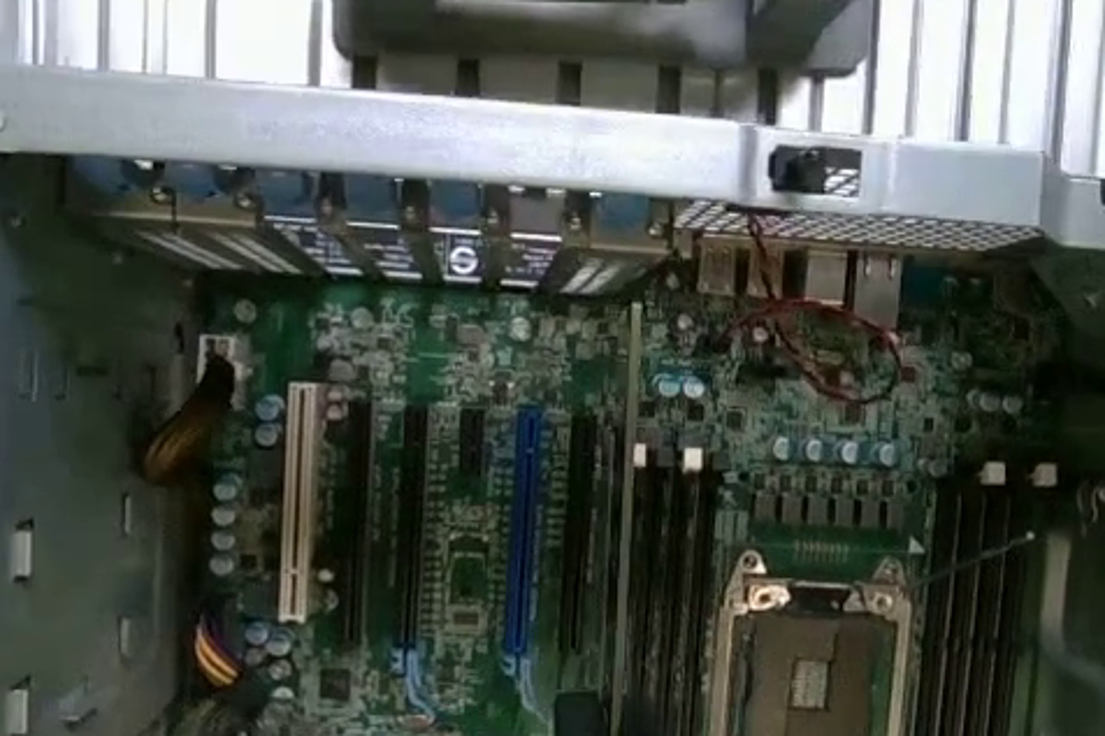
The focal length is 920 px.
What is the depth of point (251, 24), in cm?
34.4
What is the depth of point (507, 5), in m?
0.345
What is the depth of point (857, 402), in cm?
35.1
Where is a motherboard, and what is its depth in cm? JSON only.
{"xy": [490, 504], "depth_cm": 34.6}
